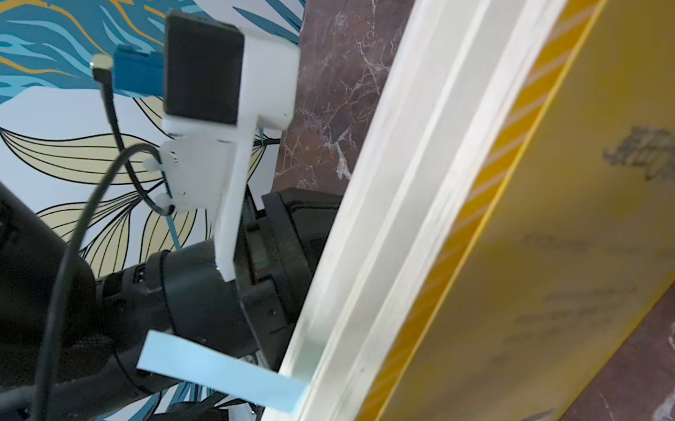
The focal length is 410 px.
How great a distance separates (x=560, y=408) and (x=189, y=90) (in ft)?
0.674

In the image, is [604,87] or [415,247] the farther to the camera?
[415,247]

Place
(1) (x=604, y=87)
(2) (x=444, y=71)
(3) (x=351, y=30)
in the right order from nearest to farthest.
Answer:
(1) (x=604, y=87) → (2) (x=444, y=71) → (3) (x=351, y=30)

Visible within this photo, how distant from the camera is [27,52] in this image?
0.559 metres

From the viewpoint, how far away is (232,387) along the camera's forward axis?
12.7cm

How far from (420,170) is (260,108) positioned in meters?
0.082

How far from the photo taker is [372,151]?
0.114m

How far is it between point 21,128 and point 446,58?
63.7 centimetres

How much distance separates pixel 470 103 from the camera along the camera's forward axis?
8.5cm

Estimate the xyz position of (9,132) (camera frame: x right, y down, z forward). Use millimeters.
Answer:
(-406, -88, 562)

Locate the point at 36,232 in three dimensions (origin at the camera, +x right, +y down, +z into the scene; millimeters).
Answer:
(-98, 8, 145)

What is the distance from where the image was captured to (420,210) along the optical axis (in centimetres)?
9.8

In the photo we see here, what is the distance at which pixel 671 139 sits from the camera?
0.095 meters

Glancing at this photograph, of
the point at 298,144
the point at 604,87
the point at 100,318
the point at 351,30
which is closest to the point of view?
the point at 604,87

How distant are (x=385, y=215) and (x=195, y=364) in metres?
0.071

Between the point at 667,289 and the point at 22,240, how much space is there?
0.793 ft

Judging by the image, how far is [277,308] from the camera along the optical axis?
15.8 centimetres

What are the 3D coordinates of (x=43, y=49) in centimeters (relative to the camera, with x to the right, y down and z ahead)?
(-36.3, -18.5, 56.5)

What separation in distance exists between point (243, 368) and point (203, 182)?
78mm

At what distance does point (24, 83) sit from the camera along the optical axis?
561 mm

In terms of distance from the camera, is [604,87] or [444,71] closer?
[604,87]

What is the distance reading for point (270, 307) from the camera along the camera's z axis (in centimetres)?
15.8

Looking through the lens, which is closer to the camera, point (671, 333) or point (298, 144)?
point (671, 333)
